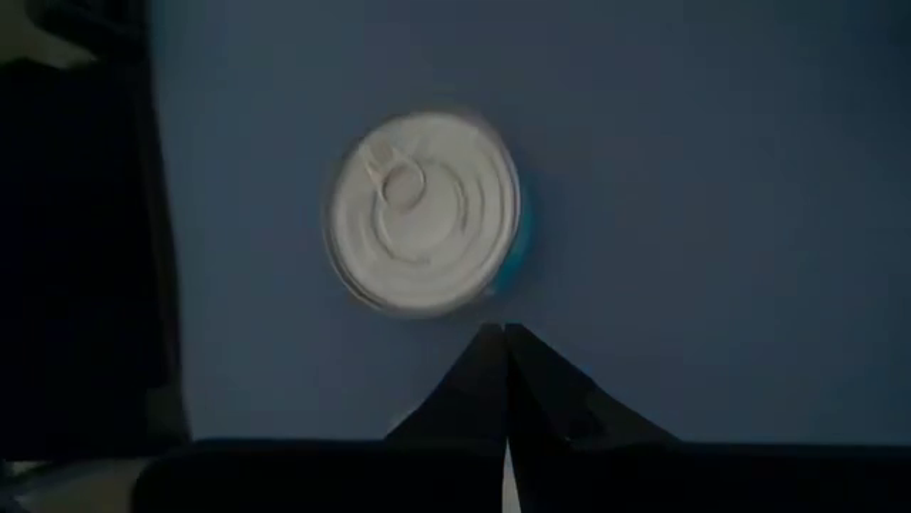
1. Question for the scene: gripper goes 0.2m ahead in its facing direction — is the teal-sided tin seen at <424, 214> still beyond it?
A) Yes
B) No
B) No
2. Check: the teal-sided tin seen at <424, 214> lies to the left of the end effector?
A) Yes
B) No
A) Yes
